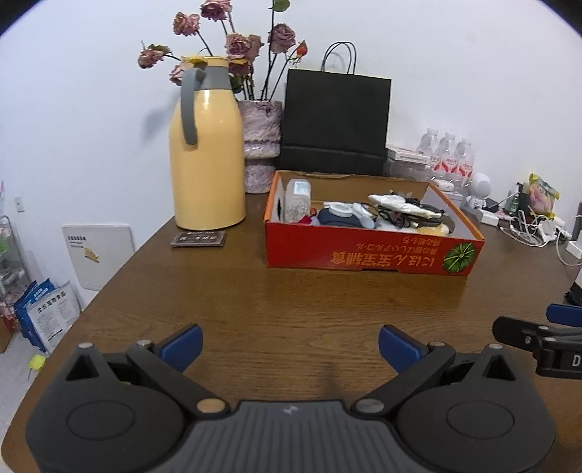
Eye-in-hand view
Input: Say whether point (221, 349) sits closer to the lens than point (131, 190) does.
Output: Yes
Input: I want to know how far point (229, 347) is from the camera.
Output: 246 mm
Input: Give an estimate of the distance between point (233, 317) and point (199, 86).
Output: 366 mm
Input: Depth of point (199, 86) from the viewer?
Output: 355 mm
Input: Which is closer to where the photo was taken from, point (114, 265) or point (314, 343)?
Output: Point (314, 343)
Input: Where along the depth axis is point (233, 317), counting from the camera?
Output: 283 mm
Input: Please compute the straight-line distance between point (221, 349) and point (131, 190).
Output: 805 mm
